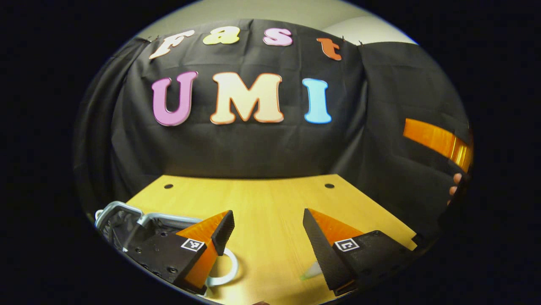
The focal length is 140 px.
delta depth pixel (212, 63) vs pixel (265, 231)?
1. 3 in
2. 5 in
2. 5 in
how far away is pixel (265, 231) from pixel (347, 83)
1. 75 in
2. 27 in
3. 38 in
4. 53 in
3. 38 in
Compute the depth of pixel (339, 142) in camera coordinates.
1. 27 in
2. 51 in
1. 27 in
dist pixel (212, 63) to pixel (274, 183)?
1. 51 in
2. 17 in
3. 30 in
4. 10 in
3. 30 in
Tell me the distance between pixel (339, 142) and pixel (256, 84).
1. 22 in
2. 13 in
1. 22 in
